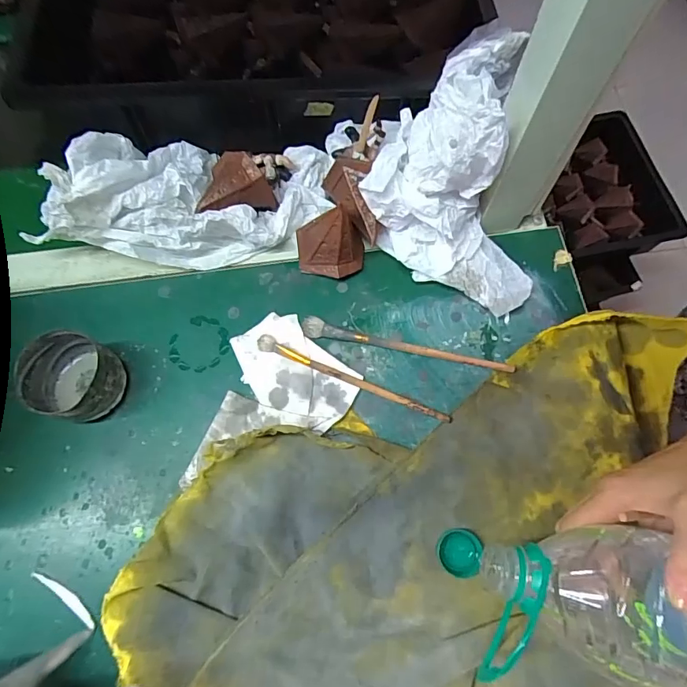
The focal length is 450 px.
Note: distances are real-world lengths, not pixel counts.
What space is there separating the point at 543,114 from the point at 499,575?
0.292 metres

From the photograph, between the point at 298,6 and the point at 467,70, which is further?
the point at 298,6

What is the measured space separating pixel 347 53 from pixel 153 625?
20.96 inches

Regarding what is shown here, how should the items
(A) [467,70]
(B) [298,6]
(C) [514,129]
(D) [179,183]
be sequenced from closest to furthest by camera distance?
(C) [514,129]
(A) [467,70]
(D) [179,183]
(B) [298,6]

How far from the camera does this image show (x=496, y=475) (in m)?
0.358

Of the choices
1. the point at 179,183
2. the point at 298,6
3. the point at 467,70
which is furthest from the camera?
the point at 298,6

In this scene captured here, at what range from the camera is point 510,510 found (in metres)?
0.349

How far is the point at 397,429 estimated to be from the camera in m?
0.373

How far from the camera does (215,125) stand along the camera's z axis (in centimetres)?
42.6

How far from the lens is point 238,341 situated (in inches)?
15.23

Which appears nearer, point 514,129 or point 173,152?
point 514,129

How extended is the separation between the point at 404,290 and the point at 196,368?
0.197 metres

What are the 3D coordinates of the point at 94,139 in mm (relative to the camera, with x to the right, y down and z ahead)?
(-205, -168, 372)

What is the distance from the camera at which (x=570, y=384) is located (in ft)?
1.241

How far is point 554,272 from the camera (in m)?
0.414

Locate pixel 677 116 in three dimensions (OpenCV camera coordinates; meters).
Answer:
(1.007, -0.682, 1.360)

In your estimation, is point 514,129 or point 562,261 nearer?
point 514,129

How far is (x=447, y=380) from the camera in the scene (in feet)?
1.262

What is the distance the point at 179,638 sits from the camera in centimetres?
31.6

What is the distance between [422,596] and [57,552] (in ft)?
0.904

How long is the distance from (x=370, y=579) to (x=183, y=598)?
13.6 cm

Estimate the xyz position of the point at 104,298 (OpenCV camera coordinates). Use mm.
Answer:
(-218, -41, 412)

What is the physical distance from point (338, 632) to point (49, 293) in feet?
1.227
